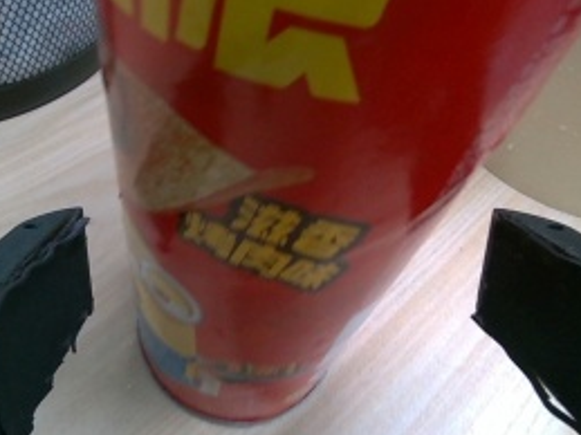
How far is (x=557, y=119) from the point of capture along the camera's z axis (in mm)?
203

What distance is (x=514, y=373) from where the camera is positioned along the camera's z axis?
0.589 ft

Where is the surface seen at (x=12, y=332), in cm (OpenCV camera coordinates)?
(-3.8, 1.6, 6.3)

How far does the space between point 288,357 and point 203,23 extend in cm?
7.9

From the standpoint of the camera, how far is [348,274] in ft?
0.28

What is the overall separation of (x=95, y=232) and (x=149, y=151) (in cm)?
12.6

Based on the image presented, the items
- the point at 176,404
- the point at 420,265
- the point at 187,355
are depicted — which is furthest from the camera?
the point at 420,265

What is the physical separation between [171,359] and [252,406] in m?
0.03

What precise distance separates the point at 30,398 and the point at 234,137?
0.05m

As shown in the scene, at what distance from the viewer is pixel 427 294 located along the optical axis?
0.19 meters

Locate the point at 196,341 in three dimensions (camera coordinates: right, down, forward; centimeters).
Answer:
(-2.1, 2.8, 10.8)

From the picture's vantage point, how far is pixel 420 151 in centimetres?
6.5

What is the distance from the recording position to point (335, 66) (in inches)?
2.08

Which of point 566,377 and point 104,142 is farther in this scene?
point 104,142

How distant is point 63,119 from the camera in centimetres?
21.3

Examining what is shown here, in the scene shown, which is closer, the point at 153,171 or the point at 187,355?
the point at 153,171

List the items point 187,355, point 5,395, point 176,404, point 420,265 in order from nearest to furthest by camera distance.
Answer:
point 5,395 → point 187,355 → point 176,404 → point 420,265

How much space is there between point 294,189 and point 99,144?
0.17 m

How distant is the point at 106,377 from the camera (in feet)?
0.51

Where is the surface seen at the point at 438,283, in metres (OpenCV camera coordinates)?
(0.057, 0.026, 0.196)

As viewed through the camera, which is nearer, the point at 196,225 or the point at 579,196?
the point at 196,225

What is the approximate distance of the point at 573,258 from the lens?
77 mm

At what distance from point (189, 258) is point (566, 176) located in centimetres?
19.1
